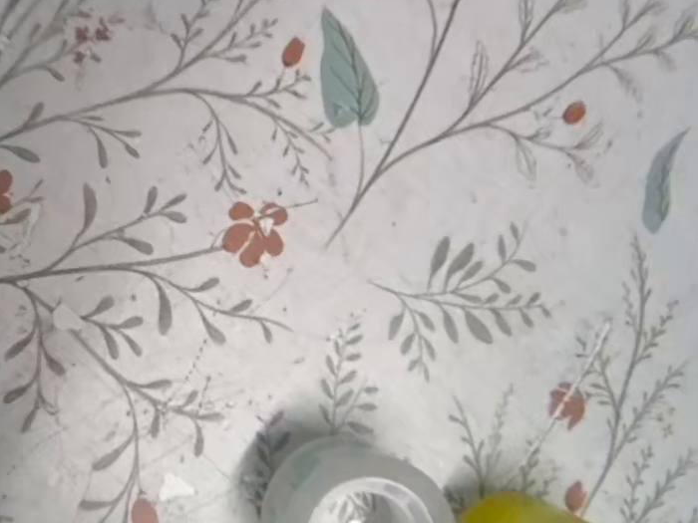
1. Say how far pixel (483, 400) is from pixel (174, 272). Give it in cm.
9.7 centimetres
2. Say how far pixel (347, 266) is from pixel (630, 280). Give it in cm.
8.8 centimetres
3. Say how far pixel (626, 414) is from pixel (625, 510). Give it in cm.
2.6 centimetres
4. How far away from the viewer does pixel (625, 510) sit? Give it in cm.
24.0 centimetres
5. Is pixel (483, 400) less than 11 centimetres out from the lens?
No
